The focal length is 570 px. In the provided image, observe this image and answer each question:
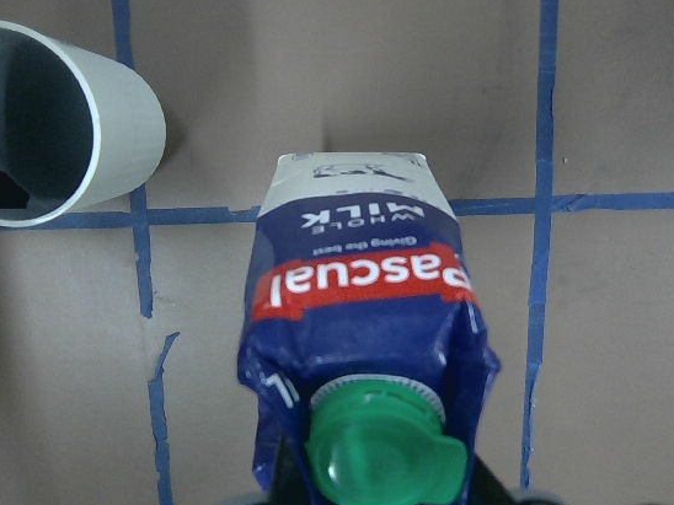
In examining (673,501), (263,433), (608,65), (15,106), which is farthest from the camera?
(673,501)

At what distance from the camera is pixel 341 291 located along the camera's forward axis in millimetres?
132

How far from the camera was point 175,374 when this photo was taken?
37.0 centimetres

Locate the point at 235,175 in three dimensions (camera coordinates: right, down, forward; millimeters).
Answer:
(-61, -47, 344)

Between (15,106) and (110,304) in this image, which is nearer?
(15,106)

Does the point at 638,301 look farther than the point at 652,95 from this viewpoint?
Yes

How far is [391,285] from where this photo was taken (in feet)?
0.433

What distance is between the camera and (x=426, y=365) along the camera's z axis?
4.90 inches

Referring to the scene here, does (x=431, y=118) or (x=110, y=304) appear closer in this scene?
(x=431, y=118)

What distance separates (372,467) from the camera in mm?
116

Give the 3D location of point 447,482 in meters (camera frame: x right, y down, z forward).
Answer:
(0.023, 0.048, 0.120)

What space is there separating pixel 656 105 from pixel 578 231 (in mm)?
84

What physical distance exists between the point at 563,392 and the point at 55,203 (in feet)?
1.065

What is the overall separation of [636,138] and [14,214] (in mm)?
337

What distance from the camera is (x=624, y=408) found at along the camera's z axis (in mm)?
374

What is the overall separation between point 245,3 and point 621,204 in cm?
25.1

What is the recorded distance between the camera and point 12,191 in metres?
0.267

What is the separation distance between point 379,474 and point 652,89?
1.022 feet

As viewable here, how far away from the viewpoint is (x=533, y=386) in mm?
370

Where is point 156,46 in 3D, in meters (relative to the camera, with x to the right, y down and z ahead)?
(-0.103, -0.119, 0.329)

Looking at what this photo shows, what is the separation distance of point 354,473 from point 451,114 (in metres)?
0.261

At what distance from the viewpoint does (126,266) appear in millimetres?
355

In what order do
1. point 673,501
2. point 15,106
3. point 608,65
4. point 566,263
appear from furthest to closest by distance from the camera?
point 673,501
point 566,263
point 608,65
point 15,106
